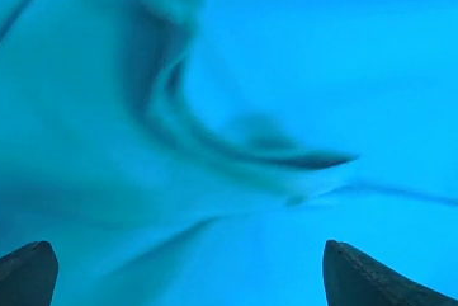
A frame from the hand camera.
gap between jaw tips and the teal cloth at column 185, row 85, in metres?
It measures 0.078 metres.

